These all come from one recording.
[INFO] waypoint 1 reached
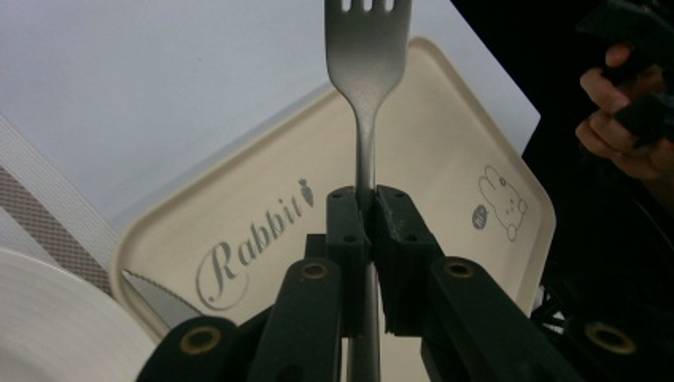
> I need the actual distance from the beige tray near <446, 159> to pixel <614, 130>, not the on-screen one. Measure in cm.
13.8 centimetres.
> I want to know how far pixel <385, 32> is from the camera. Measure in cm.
8.4 centimetres.
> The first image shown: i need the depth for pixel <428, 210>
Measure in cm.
30.5 centimetres.
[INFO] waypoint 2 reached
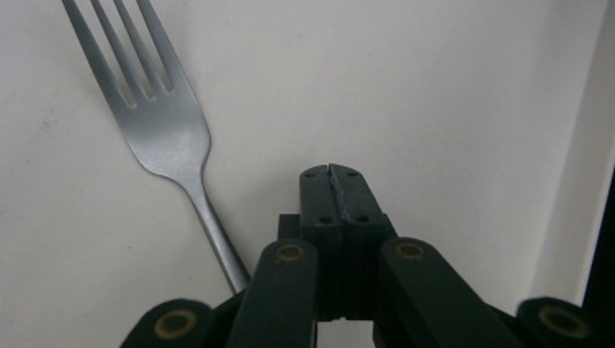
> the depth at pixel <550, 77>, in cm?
15.1 centimetres.
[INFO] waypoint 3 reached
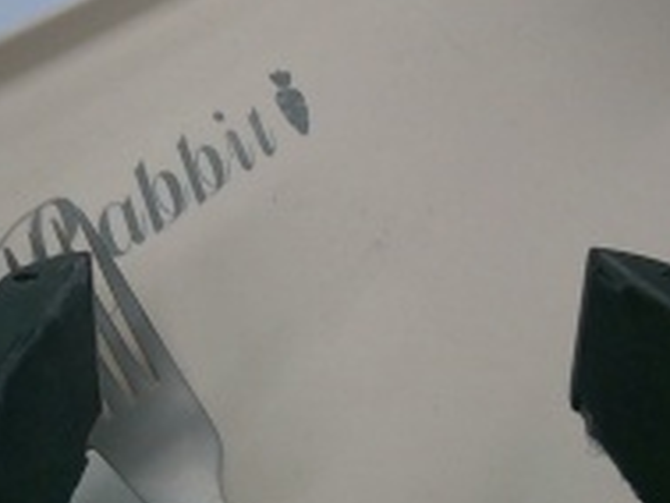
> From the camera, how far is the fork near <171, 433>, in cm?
16.1 centimetres.
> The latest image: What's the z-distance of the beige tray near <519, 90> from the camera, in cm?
24.1 centimetres.
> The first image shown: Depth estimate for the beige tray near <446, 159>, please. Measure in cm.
34.2 centimetres.
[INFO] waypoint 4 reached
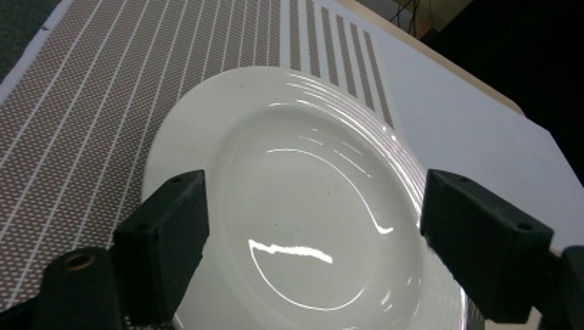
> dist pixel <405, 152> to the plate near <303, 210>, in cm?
10.6 centimetres.
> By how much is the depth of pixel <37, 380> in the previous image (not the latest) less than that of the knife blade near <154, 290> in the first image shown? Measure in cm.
9.4 centimetres.
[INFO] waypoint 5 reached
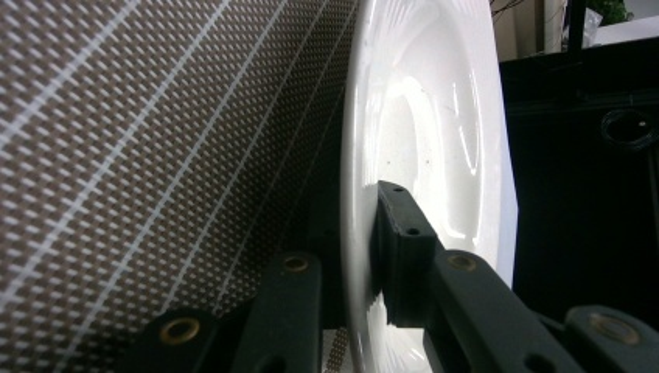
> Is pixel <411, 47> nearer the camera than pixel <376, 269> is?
No.
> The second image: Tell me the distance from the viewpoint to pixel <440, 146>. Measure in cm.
13.2 centimetres.
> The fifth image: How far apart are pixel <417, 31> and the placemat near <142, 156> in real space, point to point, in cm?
12.4 centimetres.
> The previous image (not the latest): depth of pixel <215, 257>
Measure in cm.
14.0 centimetres.
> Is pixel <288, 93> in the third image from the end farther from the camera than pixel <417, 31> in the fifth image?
Yes.
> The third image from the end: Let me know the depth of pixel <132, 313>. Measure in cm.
16.8 centimetres.
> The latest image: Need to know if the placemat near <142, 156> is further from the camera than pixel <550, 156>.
No.
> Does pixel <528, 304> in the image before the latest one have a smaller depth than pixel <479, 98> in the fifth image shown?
Yes.
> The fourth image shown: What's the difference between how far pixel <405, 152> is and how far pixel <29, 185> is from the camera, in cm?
11.6 centimetres.
